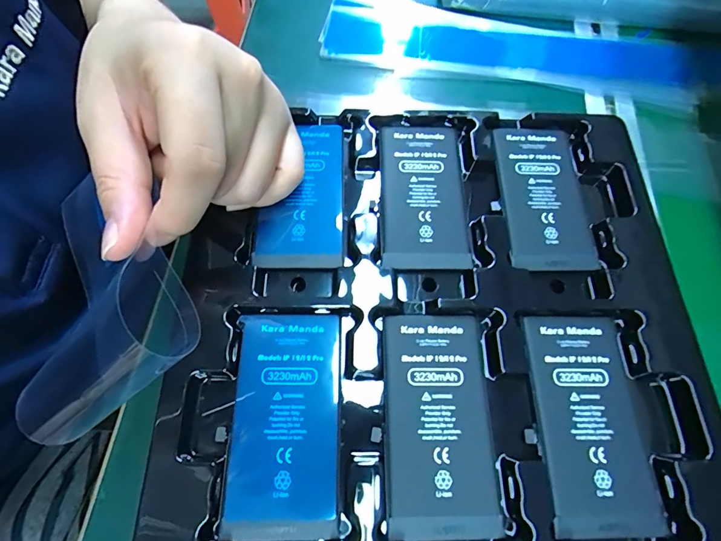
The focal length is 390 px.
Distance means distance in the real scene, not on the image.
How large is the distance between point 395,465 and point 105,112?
0.577ft

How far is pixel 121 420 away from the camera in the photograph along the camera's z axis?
0.222 metres

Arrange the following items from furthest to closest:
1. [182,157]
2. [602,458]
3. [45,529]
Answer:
1. [45,529]
2. [602,458]
3. [182,157]

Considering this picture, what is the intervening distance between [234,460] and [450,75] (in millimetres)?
327

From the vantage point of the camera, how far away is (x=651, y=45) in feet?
1.143

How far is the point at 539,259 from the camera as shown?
18.7 cm

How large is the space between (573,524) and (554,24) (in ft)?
1.296

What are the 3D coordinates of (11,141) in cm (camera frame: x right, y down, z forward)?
(-16.2, -6.0, 18.0)

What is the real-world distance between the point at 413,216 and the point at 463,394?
87mm

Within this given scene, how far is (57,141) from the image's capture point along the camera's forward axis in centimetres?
20.0

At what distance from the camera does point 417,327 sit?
0.571 feet

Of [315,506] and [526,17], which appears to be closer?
[315,506]

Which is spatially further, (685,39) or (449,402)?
(685,39)

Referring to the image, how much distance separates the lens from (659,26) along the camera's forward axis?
1.169 feet

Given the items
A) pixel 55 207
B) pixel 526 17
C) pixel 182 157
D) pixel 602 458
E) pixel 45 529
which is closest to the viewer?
pixel 182 157

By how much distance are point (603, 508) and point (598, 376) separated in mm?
50

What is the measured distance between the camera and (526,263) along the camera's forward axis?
0.185 meters

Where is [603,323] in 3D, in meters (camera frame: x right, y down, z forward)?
(0.111, 0.024, 0.177)

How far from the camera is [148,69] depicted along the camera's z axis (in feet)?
0.432

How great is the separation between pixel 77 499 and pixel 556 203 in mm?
384

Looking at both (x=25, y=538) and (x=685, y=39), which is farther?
(x=685, y=39)

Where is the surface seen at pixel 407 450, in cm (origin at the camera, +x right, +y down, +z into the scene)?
(1.9, 7.2, 15.5)

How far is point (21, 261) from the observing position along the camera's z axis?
0.605 ft
